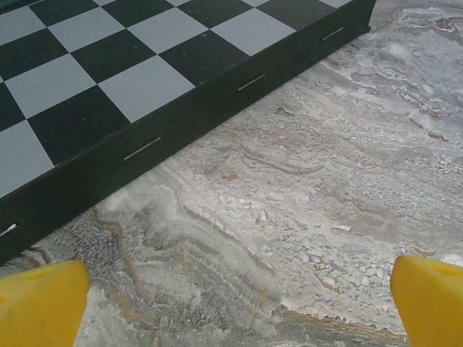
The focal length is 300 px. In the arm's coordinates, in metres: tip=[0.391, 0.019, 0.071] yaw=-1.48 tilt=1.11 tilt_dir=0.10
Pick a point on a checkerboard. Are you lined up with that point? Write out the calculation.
Checkerboard: at (175, 123)
Where the gripper would land if lowered straight down: (238, 314)
Error right in the image ≈ -0.036 m
Error up in the image ≈ 0.094 m
Image right, in the arm's axes = (cos(yaw), sin(yaw)) = (cos(-1.48), sin(-1.48)) = (0.091, -0.996)
Image up, in the arm's axes = (-sin(yaw), cos(yaw)) = (0.996, 0.091)
Move = error right × image right + error up × image up = -0.036 × (0.091, -0.996) + 0.094 × (0.996, 0.091) = (0.090, 0.044) m
New position = tip + move = (0.391, 0.019) + (0.090, 0.044) = (0.481, 0.063) m
Length of the move = √(0.090² + 0.044²) = 0.100 m
Lined up (within 0.02 m)? 0.100 ≥ 0.02, so no
